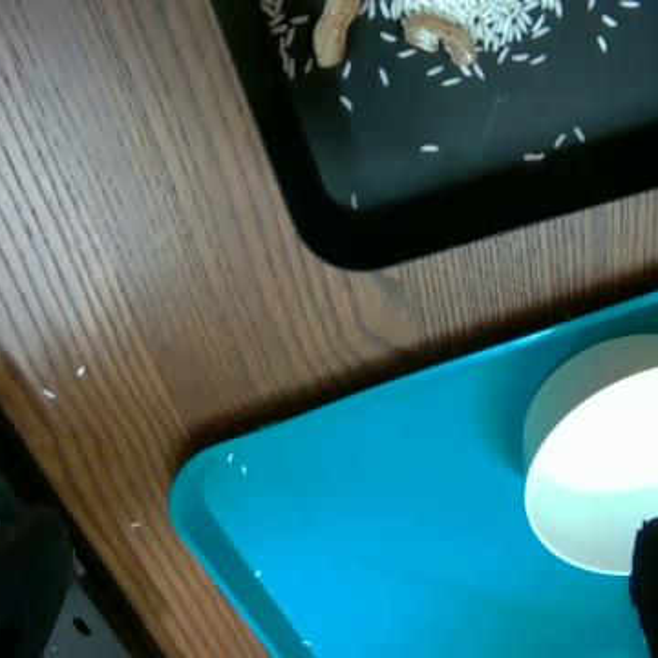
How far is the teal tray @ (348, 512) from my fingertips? The fingertips are 240 millimeters from the teal tray @ (348, 512).
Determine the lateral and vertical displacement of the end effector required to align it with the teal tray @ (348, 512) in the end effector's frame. The sideways and vertical offset from the gripper's axis to the teal tray @ (348, 512) is 2 millimeters to the left and 161 millimeters down.
